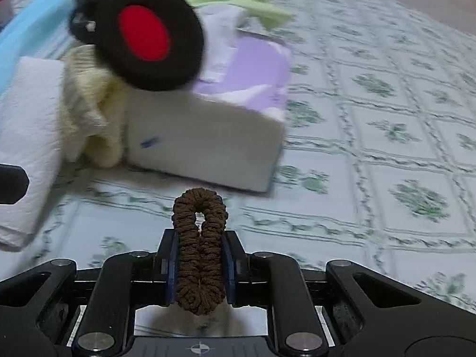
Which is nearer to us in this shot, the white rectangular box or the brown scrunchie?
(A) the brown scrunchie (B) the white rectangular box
A

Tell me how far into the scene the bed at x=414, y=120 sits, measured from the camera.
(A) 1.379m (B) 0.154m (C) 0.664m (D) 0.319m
D

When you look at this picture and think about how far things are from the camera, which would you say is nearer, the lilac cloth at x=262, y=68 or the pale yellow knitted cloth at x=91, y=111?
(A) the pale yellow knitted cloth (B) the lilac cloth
A

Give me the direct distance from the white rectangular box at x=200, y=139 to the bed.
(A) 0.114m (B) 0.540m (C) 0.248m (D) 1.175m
C

